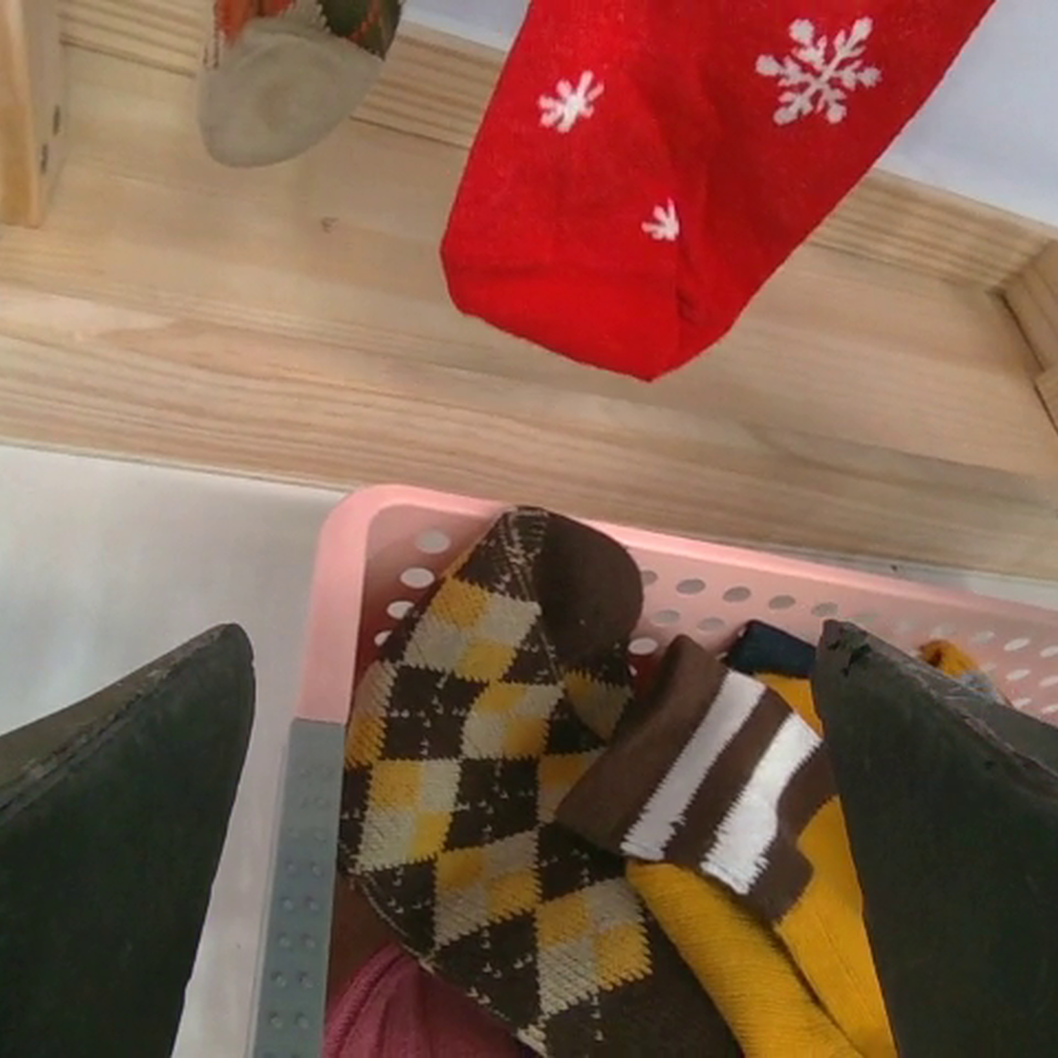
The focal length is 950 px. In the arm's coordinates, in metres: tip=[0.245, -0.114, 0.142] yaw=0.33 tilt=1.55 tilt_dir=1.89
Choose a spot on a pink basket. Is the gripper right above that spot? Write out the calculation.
Pink basket: at (970, 618)
Where the gripper would land: (399, 838)
Gap right in the picture: about 0.165 m
Gap up in the picture: about 0.079 m
Picture right, in the arm's axes = (cos(yaw), sin(yaw)) = (cos(0.33), sin(0.33)) = (0.946, 0.324)
Picture up, in the arm's axes = (-sin(yaw), cos(yaw)) = (-0.324, 0.946)
Move = gap right * picture right + gap up * picture up = 0.165 * (0.946, 0.324) + 0.079 * (-0.324, 0.946) = (0.130, 0.128) m
New position = tip + move = (0.245, -0.114) + (0.130, 0.128) = (0.375, 0.014) m
Distance to move = sqrt(0.130^2 + 0.128^2) = 0.182 m
Lined up (within 0.02 m)? 0.182 >= 0.02, so no
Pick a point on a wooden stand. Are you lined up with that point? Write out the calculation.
Wooden stand: at (265, 375)
Where the gripper would land: (399, 838)
Gap right in the picture: about -0.053 m
Gap up in the picture: about 0.136 m
Picture right, in the arm's axes = (cos(yaw), sin(yaw)) = (cos(0.33), sin(0.33)) = (0.946, 0.324)
Picture up, in the arm's axes = (-sin(yaw), cos(yaw)) = (-0.324, 0.946)
Move = gap right * picture right + gap up * picture up = -0.053 * (0.946, 0.324) + 0.136 * (-0.324, 0.946) = (-0.094, 0.111) m
New position = tip + move = (0.245, -0.114) + (-0.094, 0.111) = (0.151, -0.003) m
Distance to move = sqrt((-0.094)^2 + 0.111^2) = 0.145 m
Lined up (within 0.02 m)? 0.145 >= 0.02, so no
